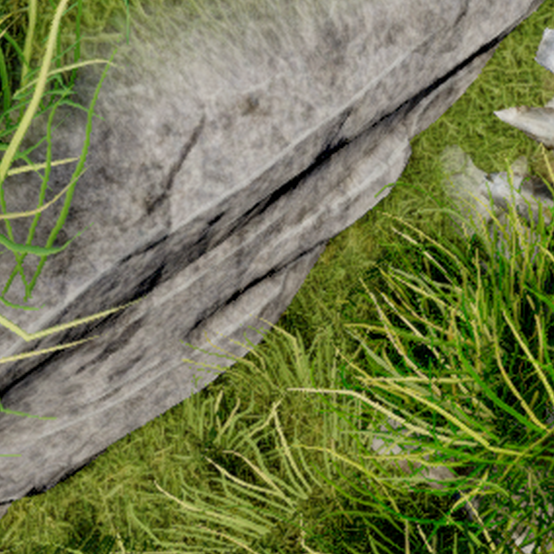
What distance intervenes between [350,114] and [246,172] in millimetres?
375

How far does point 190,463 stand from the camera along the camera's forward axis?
2597 mm

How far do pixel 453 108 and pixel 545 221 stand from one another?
2.14ft

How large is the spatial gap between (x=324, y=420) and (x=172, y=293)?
0.86 m

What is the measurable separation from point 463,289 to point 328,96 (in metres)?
0.70

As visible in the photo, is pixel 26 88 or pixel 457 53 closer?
pixel 26 88

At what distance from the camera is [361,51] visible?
1668 mm

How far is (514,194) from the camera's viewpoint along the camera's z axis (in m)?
2.40

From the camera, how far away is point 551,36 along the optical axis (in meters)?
2.54

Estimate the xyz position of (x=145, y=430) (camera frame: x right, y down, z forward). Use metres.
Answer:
(-0.47, 0.56, 2.62)

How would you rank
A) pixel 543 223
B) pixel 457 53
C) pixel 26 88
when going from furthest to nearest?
pixel 543 223
pixel 457 53
pixel 26 88

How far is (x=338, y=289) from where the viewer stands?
256cm

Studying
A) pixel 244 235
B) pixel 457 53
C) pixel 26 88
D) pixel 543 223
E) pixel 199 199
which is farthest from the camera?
pixel 543 223

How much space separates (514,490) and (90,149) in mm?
1534

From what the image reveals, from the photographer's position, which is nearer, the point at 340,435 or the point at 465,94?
the point at 340,435

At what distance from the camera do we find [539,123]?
2441 mm

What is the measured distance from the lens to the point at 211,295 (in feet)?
6.73

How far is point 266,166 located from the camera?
63.6 inches

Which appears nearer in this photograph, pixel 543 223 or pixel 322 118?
pixel 322 118

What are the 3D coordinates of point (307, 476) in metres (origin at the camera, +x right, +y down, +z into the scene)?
(0.14, 0.74, 2.53)

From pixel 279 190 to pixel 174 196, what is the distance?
0.41 meters

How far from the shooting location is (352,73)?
1663 mm

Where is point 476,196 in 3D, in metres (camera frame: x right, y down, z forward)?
(0.84, -0.34, 2.51)
